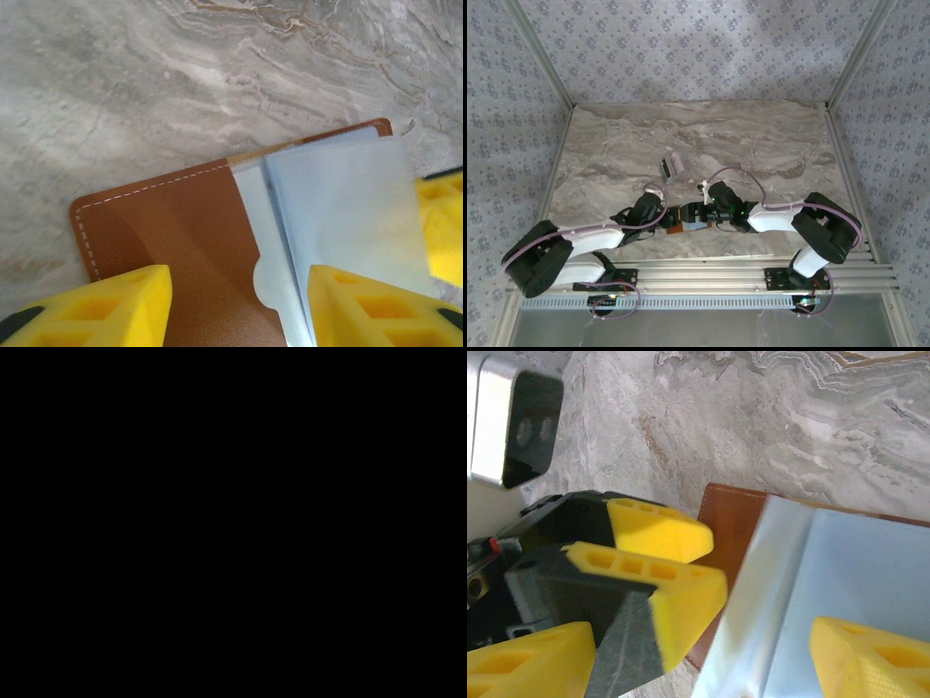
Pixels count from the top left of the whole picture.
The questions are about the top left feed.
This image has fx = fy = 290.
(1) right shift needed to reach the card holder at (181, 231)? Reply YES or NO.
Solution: NO.
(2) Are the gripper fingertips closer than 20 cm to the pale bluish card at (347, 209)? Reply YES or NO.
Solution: YES.
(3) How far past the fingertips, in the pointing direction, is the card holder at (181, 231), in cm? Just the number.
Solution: 1.5
